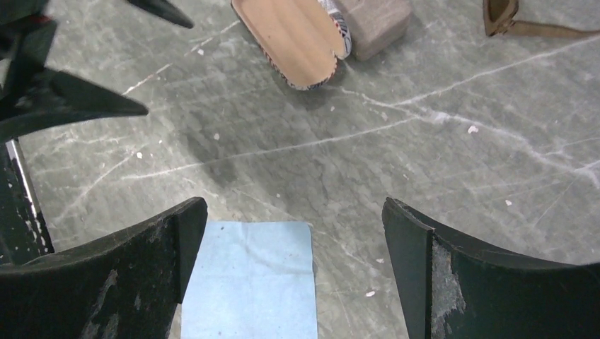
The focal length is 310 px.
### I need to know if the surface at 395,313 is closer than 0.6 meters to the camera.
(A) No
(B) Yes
(B) Yes

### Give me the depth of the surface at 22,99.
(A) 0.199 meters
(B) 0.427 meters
(A) 0.199 meters

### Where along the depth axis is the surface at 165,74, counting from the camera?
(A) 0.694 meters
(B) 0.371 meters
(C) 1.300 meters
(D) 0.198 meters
(B) 0.371 meters

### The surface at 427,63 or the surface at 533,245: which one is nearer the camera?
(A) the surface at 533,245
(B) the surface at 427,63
(A) the surface at 533,245

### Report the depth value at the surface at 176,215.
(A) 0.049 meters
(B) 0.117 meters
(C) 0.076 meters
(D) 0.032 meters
(B) 0.117 meters

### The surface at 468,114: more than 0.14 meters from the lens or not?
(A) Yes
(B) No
(A) Yes

